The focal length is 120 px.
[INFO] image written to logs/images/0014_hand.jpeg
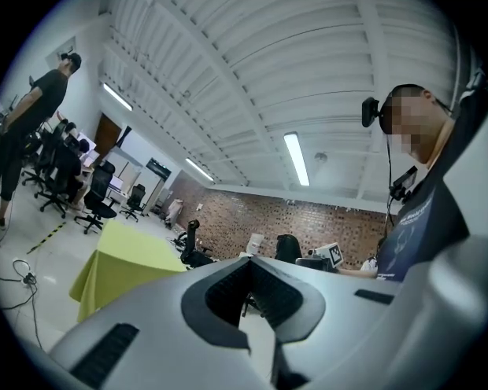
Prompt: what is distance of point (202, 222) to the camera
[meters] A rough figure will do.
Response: 4.3 m.

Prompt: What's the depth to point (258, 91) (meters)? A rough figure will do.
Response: Roughly 1.4 m from the viewpoint.

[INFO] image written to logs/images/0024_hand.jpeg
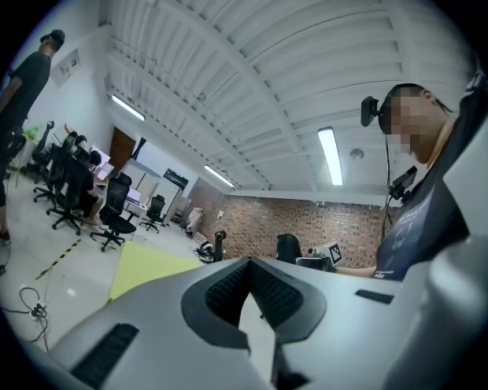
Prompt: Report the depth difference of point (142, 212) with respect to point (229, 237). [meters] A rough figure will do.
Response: Around -1.8 m, I think.

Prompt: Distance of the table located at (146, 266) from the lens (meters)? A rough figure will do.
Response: 0.5 m, roughly.

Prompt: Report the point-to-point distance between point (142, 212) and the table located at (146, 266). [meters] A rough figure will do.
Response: They're about 2.1 m apart.

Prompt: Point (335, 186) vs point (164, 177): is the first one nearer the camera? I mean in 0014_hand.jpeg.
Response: Yes.

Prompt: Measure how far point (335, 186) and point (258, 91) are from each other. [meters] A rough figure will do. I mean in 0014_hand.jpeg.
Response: My estimate is 2.5 m.

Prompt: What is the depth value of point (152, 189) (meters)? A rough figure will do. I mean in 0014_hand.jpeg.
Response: Somewhere near 4.2 m.

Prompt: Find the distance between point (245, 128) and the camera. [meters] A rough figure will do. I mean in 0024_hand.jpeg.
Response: Around 2.1 m.

